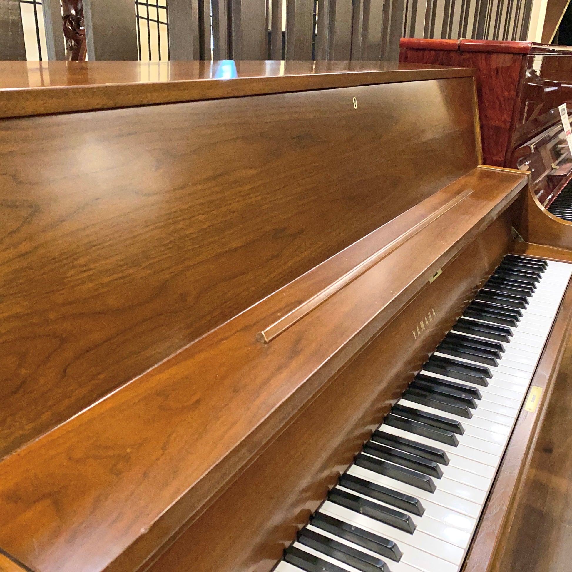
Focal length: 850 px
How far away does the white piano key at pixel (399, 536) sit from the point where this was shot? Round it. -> 76 centimetres
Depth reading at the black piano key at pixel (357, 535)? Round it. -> 74 centimetres
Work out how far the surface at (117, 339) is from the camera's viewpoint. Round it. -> 65 centimetres
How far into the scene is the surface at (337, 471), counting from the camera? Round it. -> 81 centimetres
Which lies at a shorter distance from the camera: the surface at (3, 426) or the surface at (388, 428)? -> the surface at (3, 426)
